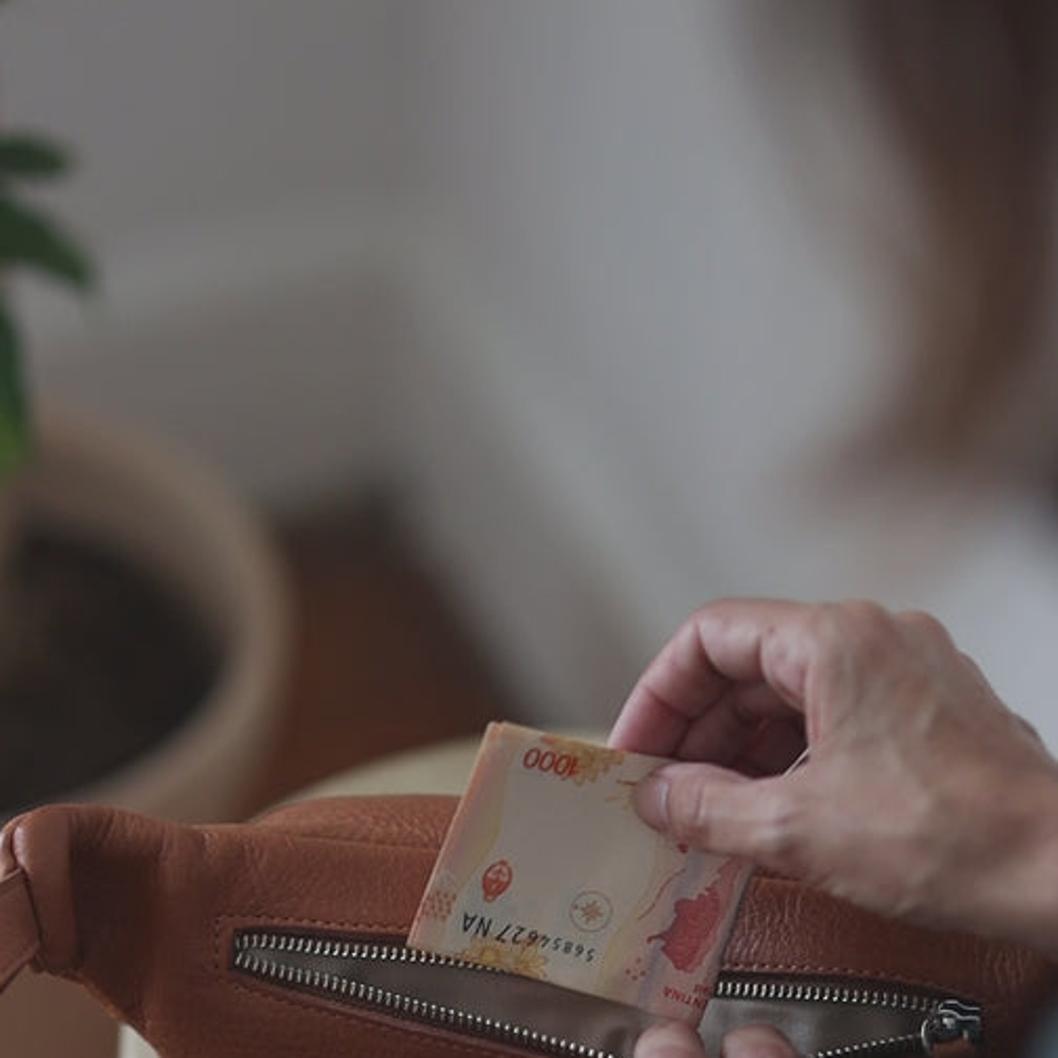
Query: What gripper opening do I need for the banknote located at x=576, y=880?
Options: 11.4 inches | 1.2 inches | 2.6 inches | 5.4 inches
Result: 2.6 inches
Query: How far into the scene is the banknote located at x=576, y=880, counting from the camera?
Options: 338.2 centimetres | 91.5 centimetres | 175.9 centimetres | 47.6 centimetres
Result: 91.5 centimetres
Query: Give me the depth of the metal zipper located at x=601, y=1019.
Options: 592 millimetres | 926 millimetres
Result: 926 millimetres
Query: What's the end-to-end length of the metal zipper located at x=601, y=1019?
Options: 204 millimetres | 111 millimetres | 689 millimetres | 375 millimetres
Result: 204 millimetres
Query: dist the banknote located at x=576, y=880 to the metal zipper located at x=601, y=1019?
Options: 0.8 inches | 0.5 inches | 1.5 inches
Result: 1.5 inches
